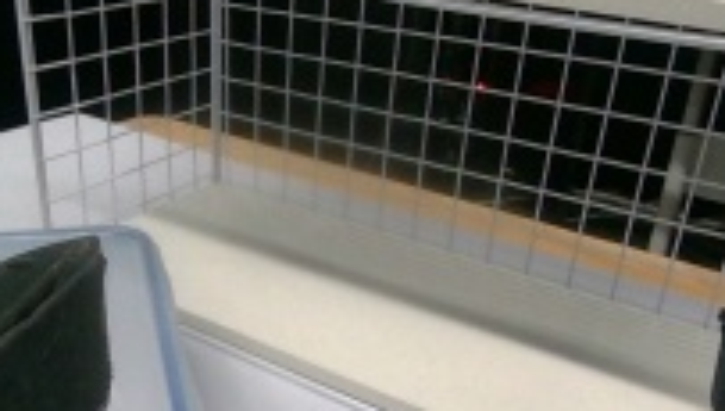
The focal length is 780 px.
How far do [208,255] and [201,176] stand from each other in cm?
17.2

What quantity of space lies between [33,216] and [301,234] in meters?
0.190

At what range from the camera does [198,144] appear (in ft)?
2.288

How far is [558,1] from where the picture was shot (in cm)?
26.3

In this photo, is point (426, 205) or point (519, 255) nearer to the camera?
point (519, 255)

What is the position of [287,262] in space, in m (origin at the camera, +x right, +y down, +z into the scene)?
(-0.045, 0.034, 0.461)

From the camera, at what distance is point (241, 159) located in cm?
65.7

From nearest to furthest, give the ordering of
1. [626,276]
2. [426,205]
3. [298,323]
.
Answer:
[298,323] → [626,276] → [426,205]

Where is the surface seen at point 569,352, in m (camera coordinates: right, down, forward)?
(0.104, 0.074, 0.393)

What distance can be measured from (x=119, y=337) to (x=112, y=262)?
0.060 metres

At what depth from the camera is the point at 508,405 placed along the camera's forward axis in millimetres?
350

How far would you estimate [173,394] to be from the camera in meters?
0.250

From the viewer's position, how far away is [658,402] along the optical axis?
36.0 centimetres

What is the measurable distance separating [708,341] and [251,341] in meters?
0.240

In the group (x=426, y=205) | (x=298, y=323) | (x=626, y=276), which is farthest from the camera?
(x=426, y=205)

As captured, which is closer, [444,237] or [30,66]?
[30,66]

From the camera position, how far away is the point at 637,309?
0.442 meters

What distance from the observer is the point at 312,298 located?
425mm

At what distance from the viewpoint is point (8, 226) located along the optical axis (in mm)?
508

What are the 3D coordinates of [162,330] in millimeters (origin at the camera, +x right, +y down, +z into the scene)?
(-74, 46, 283)

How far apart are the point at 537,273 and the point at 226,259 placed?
18.8cm

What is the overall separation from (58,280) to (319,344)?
0.307m

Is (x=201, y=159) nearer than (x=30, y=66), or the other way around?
(x=30, y=66)
